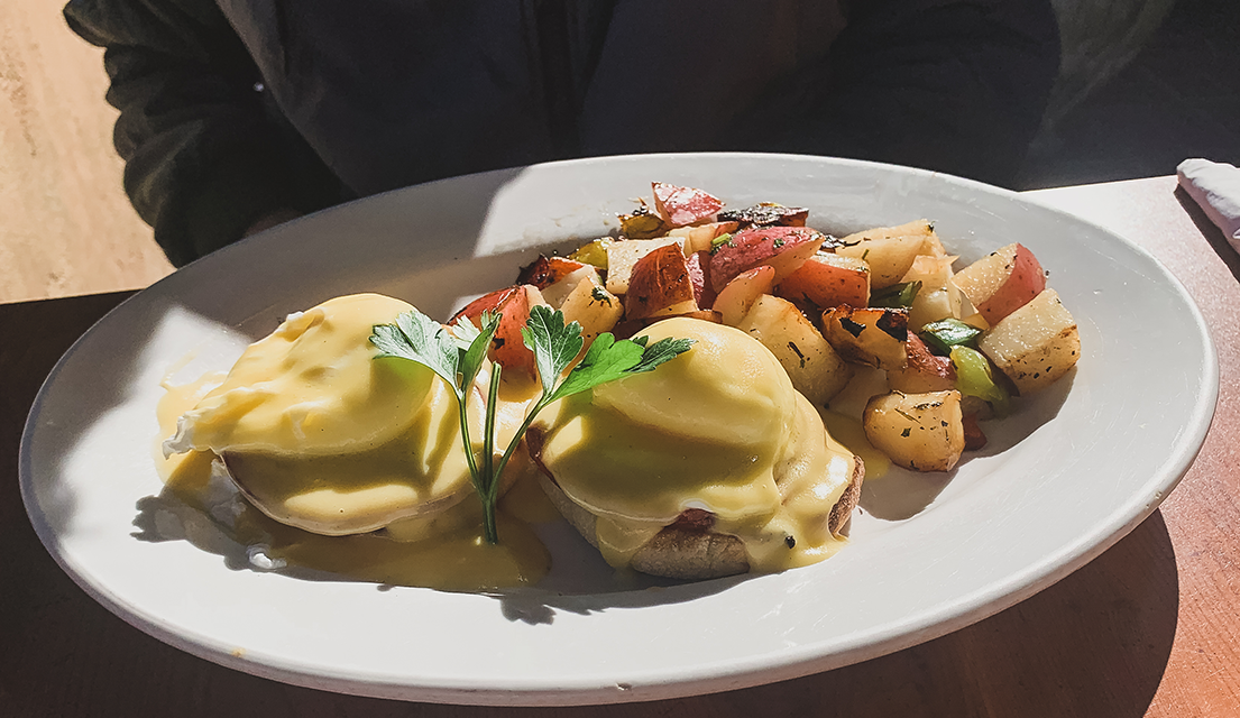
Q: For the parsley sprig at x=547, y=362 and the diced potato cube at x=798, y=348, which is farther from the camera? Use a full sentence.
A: Comparing the diced potato cube at x=798, y=348 and the parsley sprig at x=547, y=362, the more distant object is the diced potato cube.
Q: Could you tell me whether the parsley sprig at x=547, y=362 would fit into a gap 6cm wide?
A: no
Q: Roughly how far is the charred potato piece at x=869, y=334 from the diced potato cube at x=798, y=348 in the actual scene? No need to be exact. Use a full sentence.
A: Taking depth into account, the charred potato piece at x=869, y=334 and the diced potato cube at x=798, y=348 are 2cm apart.
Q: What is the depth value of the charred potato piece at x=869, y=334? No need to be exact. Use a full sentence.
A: The charred potato piece at x=869, y=334 appears at a camera distance of 28cm.
